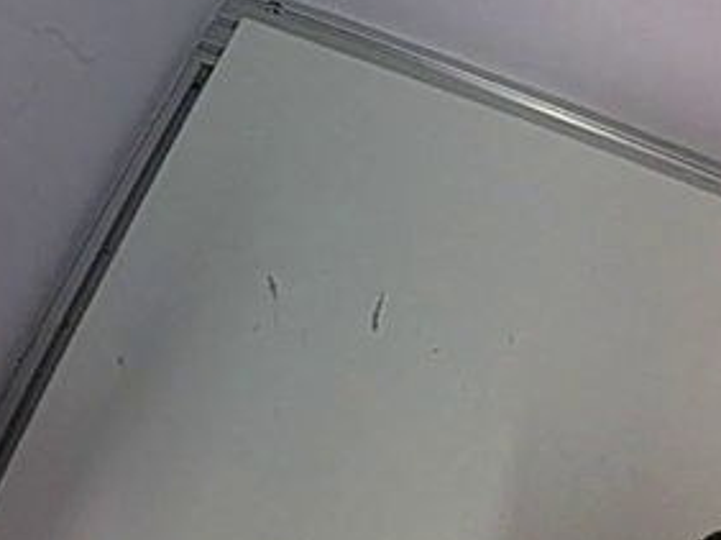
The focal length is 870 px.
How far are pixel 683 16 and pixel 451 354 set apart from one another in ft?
0.940

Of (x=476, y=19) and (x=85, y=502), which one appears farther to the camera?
(x=476, y=19)

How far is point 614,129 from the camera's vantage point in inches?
25.34

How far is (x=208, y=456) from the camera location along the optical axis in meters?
0.450

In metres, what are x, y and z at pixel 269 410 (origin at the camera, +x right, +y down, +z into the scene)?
(-0.049, 0.077, 0.470)

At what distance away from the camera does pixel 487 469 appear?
478 mm

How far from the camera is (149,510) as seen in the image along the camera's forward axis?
0.429 metres

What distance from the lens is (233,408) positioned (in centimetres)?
46.7

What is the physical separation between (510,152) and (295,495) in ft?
0.940

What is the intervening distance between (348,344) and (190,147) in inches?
6.49

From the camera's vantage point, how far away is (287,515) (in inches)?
17.45

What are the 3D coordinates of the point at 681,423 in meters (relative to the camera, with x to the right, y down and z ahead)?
(0.201, 0.100, 0.520)

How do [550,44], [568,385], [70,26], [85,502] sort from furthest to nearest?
[550,44] > [568,385] > [85,502] > [70,26]

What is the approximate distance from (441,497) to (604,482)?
101mm

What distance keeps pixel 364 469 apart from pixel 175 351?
0.400ft

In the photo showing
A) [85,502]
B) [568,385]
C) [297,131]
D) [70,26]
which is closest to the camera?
[70,26]

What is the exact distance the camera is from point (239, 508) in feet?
1.441

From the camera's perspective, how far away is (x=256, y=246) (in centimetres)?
52.1

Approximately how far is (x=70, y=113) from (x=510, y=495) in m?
0.311

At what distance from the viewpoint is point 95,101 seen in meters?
0.442

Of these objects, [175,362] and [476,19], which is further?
[476,19]

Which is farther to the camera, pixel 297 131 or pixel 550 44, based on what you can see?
pixel 550 44

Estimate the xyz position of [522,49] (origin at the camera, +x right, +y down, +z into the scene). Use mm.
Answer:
(122, -162, 627)
